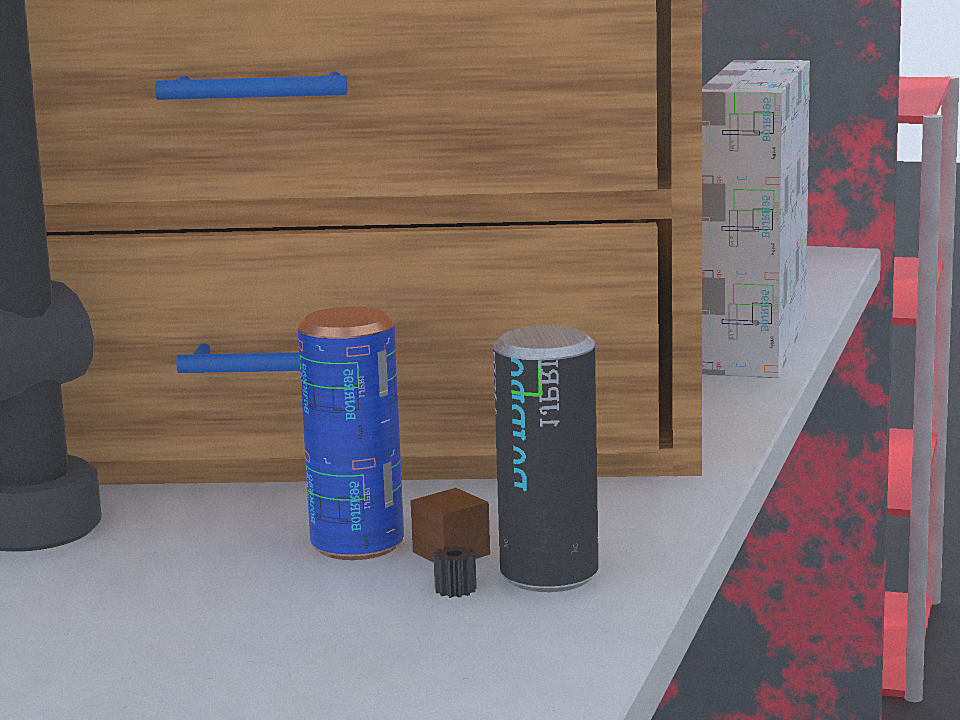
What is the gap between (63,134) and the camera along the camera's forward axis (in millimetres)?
1151

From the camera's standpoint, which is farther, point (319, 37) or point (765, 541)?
point (765, 541)

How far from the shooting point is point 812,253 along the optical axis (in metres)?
1.764

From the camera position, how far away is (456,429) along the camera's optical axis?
3.909 ft

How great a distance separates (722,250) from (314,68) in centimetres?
37.5

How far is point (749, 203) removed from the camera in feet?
4.486

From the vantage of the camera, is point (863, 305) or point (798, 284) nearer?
point (798, 284)

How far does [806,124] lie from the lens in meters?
1.486

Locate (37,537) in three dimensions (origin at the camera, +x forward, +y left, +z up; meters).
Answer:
(1.114, 0.251, -0.101)

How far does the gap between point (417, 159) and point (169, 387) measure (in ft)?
0.682

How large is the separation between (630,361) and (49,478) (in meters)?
0.347

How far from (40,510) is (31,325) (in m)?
0.105

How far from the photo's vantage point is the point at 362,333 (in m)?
1.052

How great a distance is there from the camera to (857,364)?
180.9cm

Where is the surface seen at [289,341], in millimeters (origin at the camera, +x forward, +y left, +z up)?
(1181, 115, 11)

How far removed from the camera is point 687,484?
3.908 feet

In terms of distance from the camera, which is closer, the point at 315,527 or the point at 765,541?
the point at 315,527
